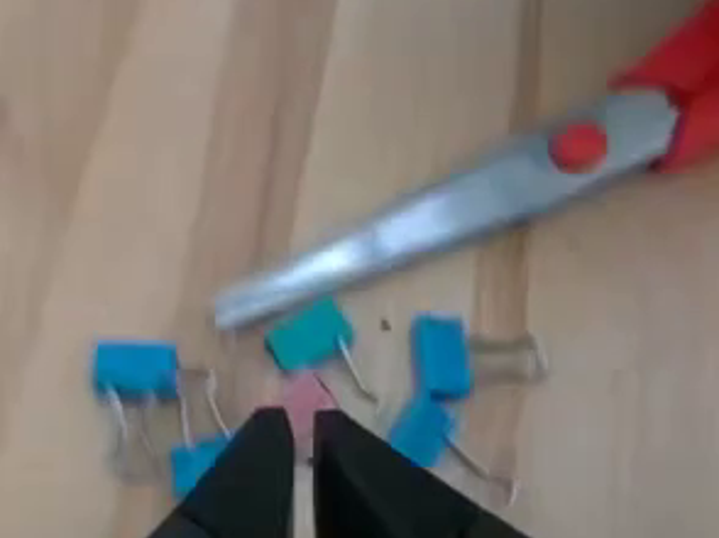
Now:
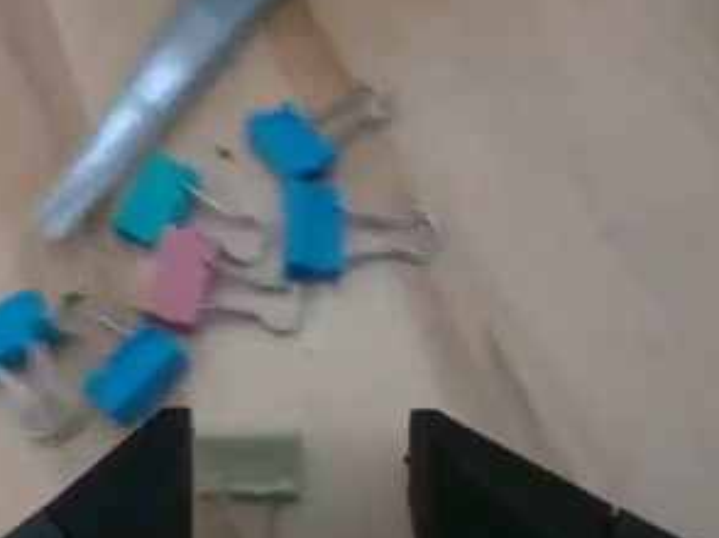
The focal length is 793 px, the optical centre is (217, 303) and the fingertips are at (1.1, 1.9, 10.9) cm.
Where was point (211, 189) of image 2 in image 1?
[358, 353]
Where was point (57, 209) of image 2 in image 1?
[233, 302]
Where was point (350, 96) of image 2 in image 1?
[514, 342]
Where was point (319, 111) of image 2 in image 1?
[482, 339]
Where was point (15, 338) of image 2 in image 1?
[141, 380]
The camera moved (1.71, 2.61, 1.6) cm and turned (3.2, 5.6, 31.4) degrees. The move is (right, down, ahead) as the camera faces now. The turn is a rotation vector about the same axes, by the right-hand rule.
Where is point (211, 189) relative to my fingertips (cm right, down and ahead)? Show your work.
In image 1: (358, 353)
Lens distortion: small
Without the rotation = (358, 353) rotated by (-3.2, -5.6, -31.4) degrees = (300, 335)
Shift in y = 335 - 189 = 146 px
Pixels from centre = 335 - 303 = 32 px
Depth = (focal length * move down - pixels from centre * move ahead) / shift = (793 * 2.61 - 32 * 1.6) / 146 = (2069.73 - 51.2) / 146 = 2018.53 / 146 = 13.8 cm
Right of the camera = (x - centre x) * depth / focal length = (211 - 217) * 13.8 / 793 = -0.1 cm
Down from the camera = (y - centre y) * depth / focal length = (189 - 303) * 13.8 / 793 = -2.0 cm
Offset = (right, down, depth) - fingertips = (-0.1, -2.0, 13.8) - (1.1, 1.9, 10.9) = (-1.2, -3.9, 2.9) cm
Between the fingers? no
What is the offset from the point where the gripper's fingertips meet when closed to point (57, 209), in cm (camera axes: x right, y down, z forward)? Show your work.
In image 1: (233, 302)
Lens distortion: small
Without the rotation = (233, 302) rotated by (-3.2, -5.6, -31.4) degrees = (168, 357)
Shift in y = 357 - 209 = 148 px
Pixels from centre = 357 - 303 = 54 px
Depth = (focal length * move down - pixels from centre * move ahead) / shift = (793 * 2.61 - 54 * 1.6) / 148 = (2069.73 - 86.4) / 148 = 1983.33 / 148 = 13.4 cm
Right of the camera = (x - centre x) * depth / focal length = (57 - 217) * 13.4 / 793 = -2.7 cm
Down from the camera = (y - centre y) * depth / focal length = (209 - 303) * 13.4 / 793 = -1.6 cm
Offset = (right, down, depth) - fingertips = (-2.7, -1.6, 13.4) - (1.1, 1.9, 10.9) = (-3.8, -3.5, 2.5) cm
Between the fingers? no
